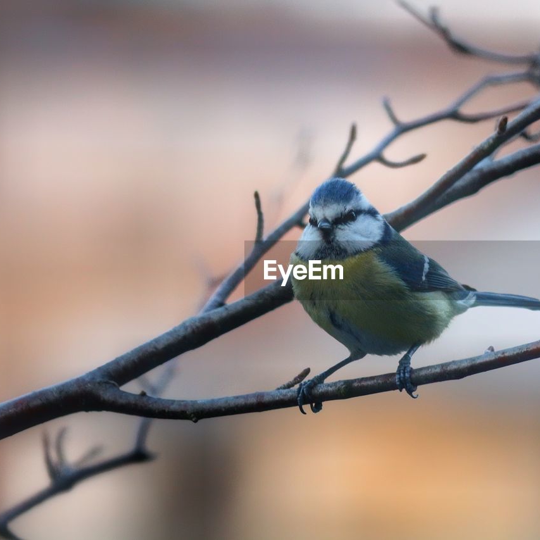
1. distance from camera to the bird seen at 377,285?
A: 742 millimetres
B: 443 millimetres
C: 1243 millimetres
B
